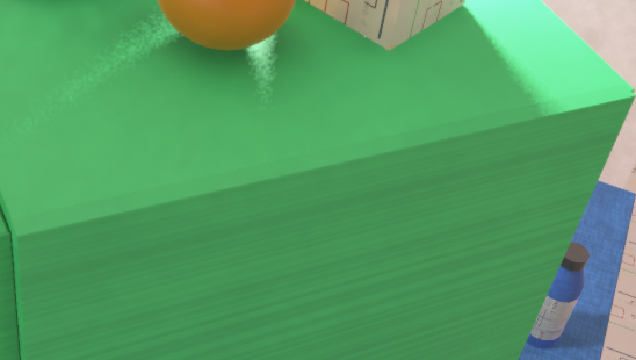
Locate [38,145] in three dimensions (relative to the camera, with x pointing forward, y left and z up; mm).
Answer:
(445, 118, 15)

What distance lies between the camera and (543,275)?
24.45 inches

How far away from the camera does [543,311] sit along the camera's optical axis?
3.697 feet

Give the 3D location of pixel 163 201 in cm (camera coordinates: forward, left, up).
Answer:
(43.0, 6.4, -0.9)

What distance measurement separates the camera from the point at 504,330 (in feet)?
2.116

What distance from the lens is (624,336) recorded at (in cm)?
226.5

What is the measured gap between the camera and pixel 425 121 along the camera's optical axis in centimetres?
49.6

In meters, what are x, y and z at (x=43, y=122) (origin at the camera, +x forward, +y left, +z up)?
(0.456, 0.119, 0.025)

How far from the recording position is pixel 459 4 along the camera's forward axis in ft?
1.874

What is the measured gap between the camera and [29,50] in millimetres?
492

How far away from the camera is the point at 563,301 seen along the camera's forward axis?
3.637 ft

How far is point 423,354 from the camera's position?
24.35 inches
